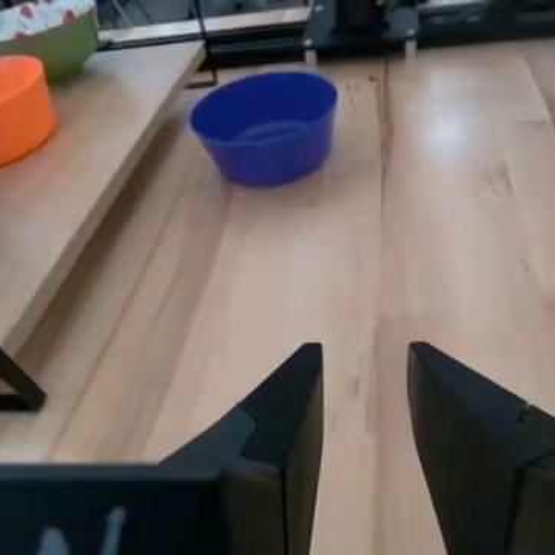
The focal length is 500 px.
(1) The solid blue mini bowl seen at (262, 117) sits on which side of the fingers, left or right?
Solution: Left
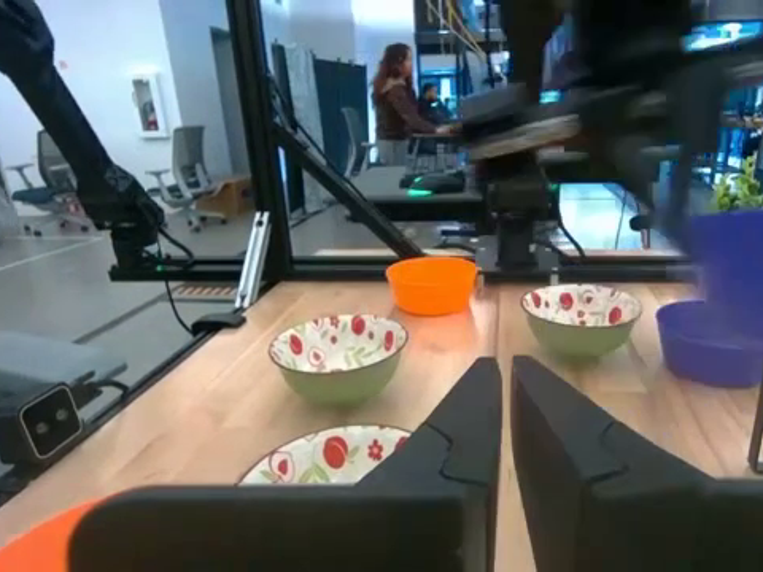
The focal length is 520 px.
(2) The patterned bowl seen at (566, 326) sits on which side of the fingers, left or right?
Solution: Right
